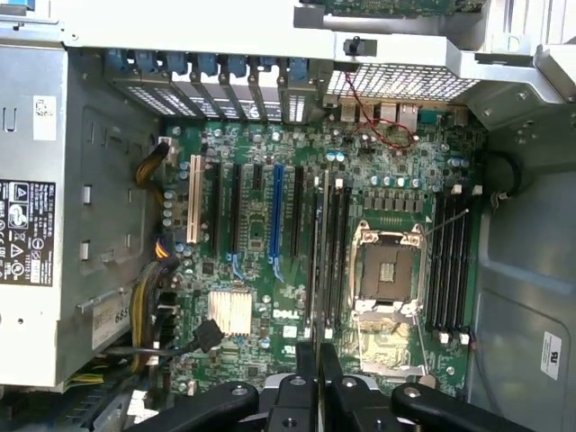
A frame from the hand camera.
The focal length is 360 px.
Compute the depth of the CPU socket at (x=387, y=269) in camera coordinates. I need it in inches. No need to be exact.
14 inches
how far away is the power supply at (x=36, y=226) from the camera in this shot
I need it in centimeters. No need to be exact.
21 centimeters
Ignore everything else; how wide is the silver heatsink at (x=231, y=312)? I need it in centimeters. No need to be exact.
4 centimeters
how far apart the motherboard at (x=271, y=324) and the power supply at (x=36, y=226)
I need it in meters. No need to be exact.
0.23 meters
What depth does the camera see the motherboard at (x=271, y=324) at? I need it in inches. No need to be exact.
14 inches
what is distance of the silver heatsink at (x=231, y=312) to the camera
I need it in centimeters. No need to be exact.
36 centimeters
